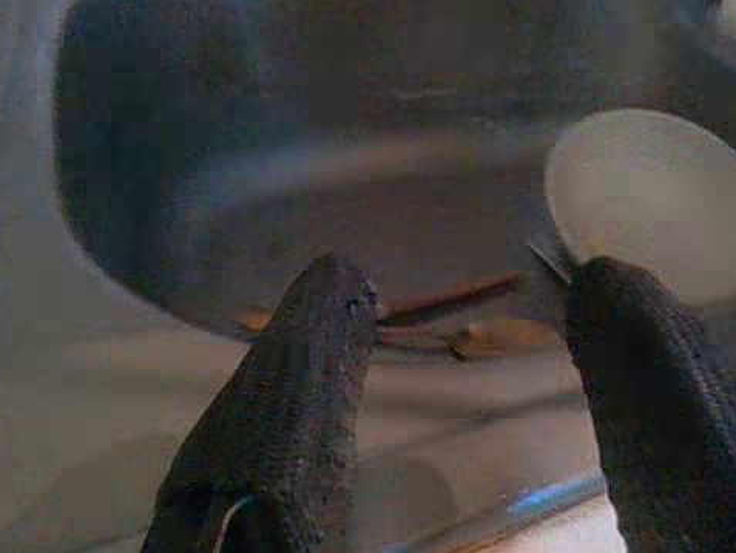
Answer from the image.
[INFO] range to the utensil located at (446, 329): 40.3 cm
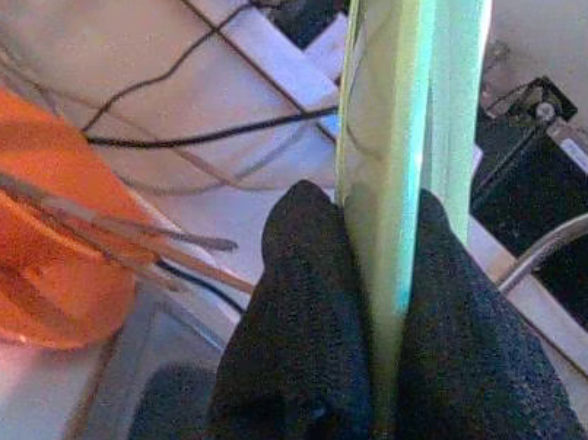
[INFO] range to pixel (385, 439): 7.0 cm
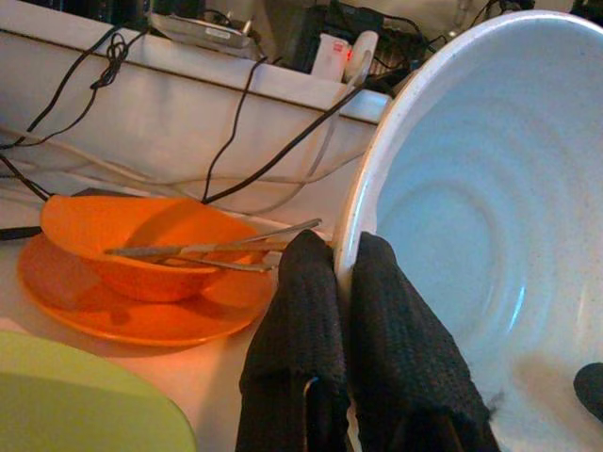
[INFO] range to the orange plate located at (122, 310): 30.1 cm
